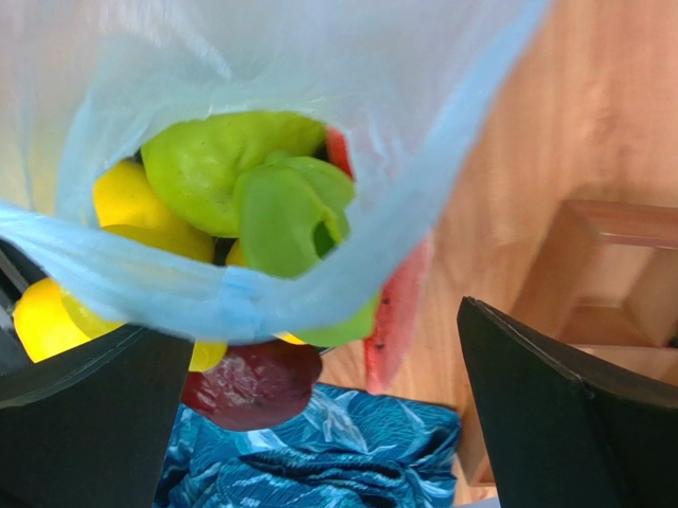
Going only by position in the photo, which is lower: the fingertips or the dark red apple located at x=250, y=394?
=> The dark red apple located at x=250, y=394
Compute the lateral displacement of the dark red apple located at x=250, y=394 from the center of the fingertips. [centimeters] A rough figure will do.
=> Left by 4cm
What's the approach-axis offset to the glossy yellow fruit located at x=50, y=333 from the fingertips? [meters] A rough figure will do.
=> 0.03m
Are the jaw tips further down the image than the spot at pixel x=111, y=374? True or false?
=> False
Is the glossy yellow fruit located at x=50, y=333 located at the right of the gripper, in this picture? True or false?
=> False
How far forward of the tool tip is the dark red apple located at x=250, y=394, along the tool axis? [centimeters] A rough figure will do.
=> 2cm
